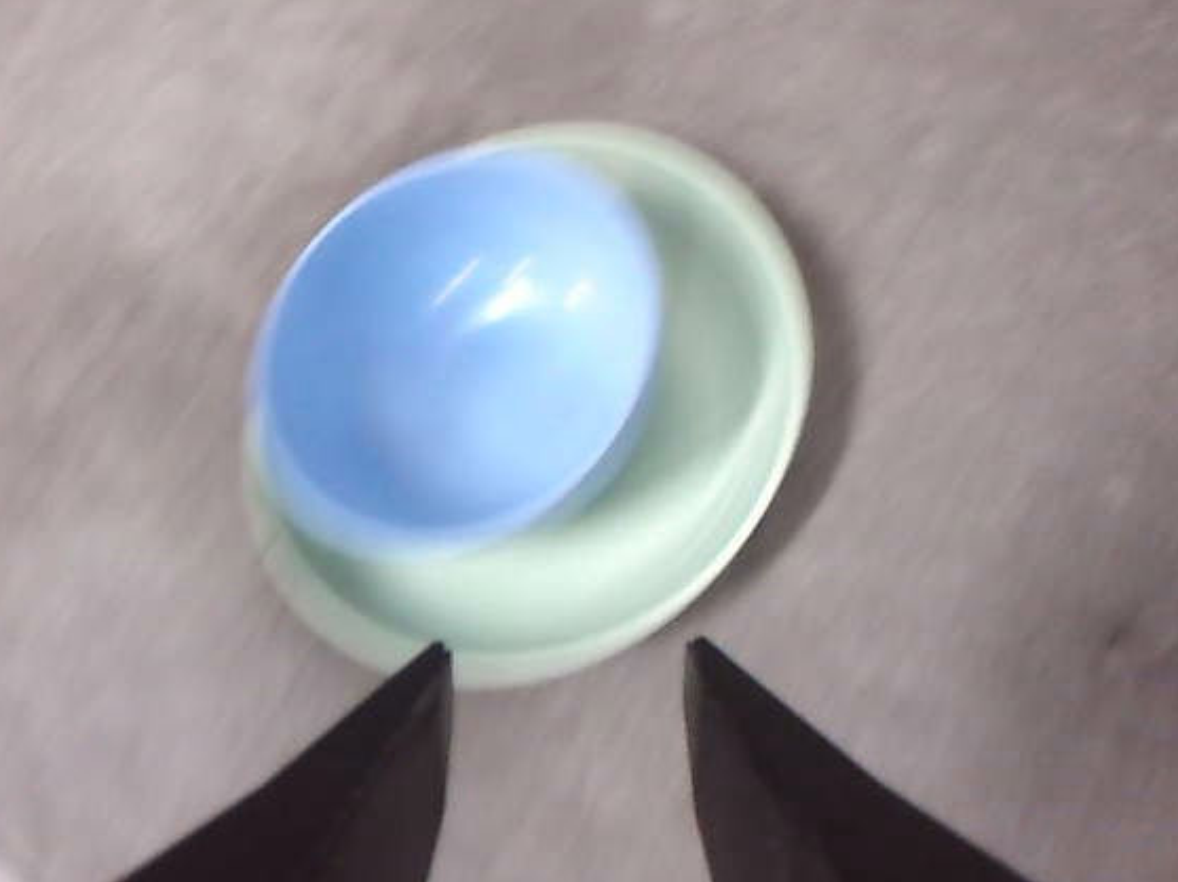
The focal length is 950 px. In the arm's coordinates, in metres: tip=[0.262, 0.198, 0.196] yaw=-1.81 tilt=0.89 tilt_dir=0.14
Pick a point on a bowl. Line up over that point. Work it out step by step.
Bowl: at (452, 353)
Where the gripper would land: (810, 792)
Gap right in the picture: about -0.106 m
Gap up in the picture: about 0.148 m
Picture right, in the arm's axes = (cos(yaw), sin(yaw)) = (cos(-1.81), sin(-1.81)) = (-0.237, -0.972)
Picture up, in the arm's axes = (-sin(yaw), cos(yaw)) = (0.972, -0.237)
Move = gap right * picture right + gap up * picture up = -0.106 * (-0.237, -0.972) + 0.148 * (0.972, -0.237) = (0.169, 0.068) m
New position = tip + move = (0.262, 0.198) + (0.169, 0.068) = (0.431, 0.266) m
Length of the move = sqrt(0.169^2 + 0.068^2) = 0.182 m
Lined up already (within 0.02 m)? 0.182 >= 0.02, so no
